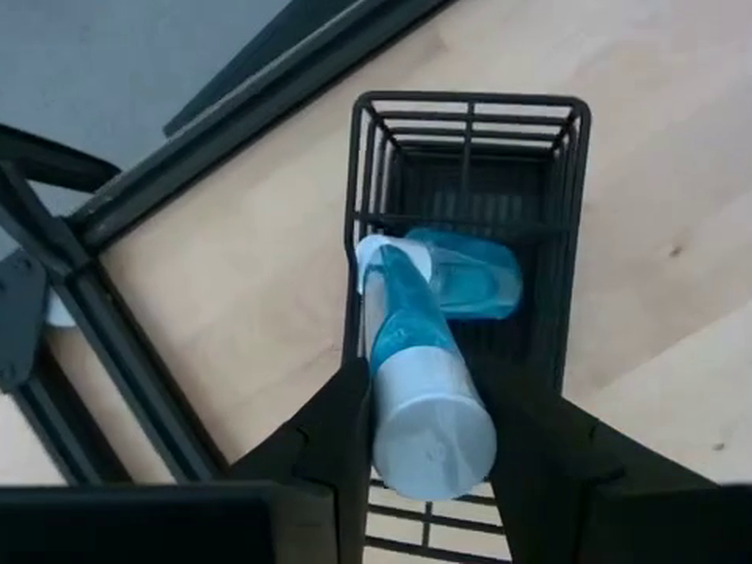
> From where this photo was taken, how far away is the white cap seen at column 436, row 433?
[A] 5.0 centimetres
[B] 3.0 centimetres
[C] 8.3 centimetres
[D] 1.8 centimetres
[C] 8.3 centimetres
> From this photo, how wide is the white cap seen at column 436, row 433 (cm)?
1.9 centimetres
